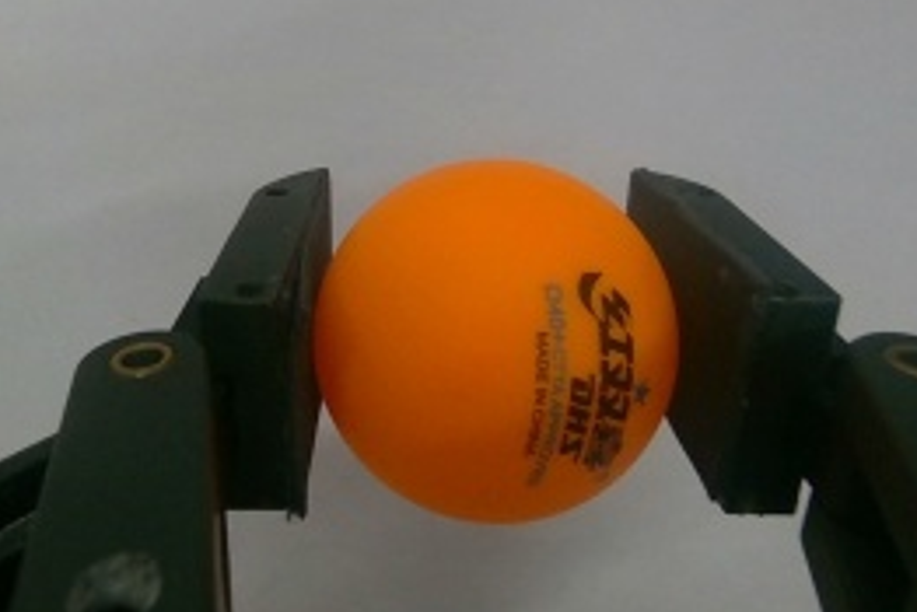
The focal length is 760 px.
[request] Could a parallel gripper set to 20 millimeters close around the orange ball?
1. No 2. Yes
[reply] 1. No
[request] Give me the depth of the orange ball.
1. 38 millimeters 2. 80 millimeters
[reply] 2. 80 millimeters
